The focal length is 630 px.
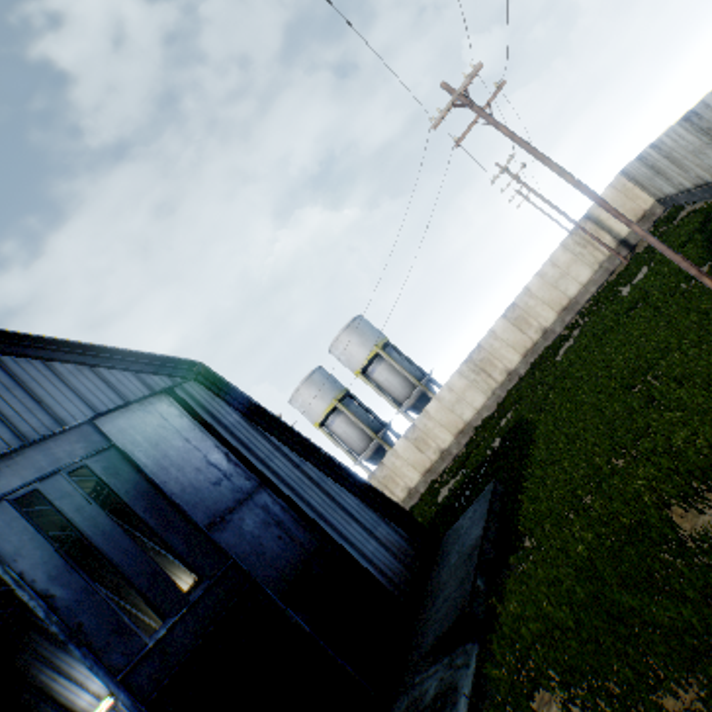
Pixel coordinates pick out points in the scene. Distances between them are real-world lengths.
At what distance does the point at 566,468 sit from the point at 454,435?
2689 cm

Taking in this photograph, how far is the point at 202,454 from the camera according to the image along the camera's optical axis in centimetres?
2016

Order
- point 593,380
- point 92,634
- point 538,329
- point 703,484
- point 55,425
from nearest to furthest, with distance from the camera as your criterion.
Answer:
point 703,484 < point 92,634 < point 55,425 < point 593,380 < point 538,329

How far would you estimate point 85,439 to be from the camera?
17.4 metres

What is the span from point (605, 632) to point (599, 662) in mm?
629

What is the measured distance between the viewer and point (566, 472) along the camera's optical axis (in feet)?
58.3

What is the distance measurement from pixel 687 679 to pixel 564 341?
2947 cm

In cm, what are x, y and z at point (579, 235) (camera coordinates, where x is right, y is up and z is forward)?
(1458, 790, 3894)

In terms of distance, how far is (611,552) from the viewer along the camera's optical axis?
39.3 ft

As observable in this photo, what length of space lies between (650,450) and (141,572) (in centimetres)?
1147

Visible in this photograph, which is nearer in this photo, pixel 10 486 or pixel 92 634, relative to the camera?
pixel 92 634

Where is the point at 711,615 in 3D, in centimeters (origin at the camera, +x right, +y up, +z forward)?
(457, -324, 831)

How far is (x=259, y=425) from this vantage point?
23.4 metres

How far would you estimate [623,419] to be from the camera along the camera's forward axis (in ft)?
51.9

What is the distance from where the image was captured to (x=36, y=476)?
15.5 metres

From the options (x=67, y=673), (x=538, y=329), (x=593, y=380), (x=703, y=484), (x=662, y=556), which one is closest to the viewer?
(x=662, y=556)

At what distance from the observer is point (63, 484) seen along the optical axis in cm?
1584

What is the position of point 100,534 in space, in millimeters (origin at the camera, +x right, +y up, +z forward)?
(-5712, -3888, 15412)

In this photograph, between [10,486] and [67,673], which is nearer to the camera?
[10,486]

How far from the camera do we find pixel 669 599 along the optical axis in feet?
30.6

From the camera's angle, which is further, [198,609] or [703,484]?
[198,609]

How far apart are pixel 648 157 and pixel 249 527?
24.0 m

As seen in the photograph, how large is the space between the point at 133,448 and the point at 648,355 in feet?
48.8
